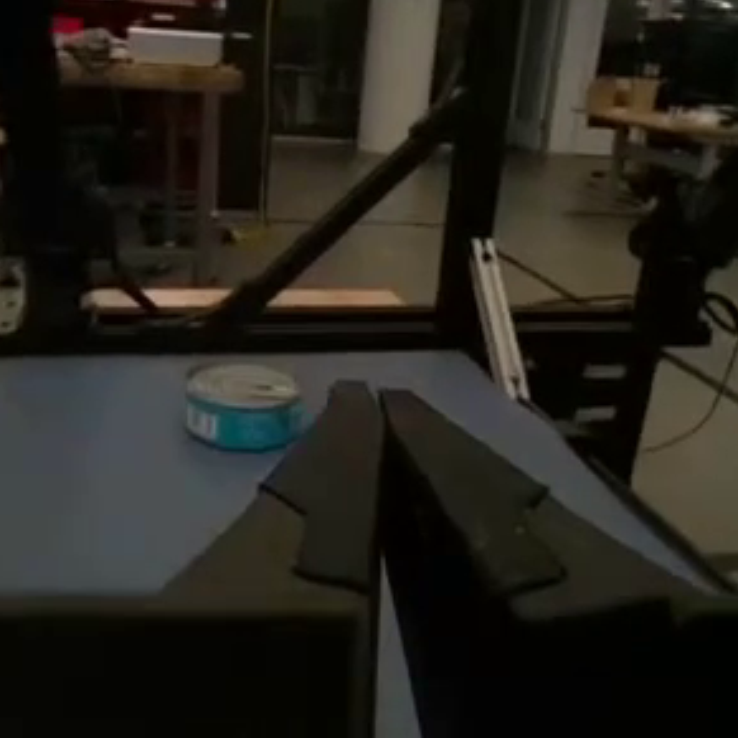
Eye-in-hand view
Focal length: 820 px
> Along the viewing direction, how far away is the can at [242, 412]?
The depth is 55.0 centimetres.
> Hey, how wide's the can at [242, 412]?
About 7.8 centimetres, judging by the image.
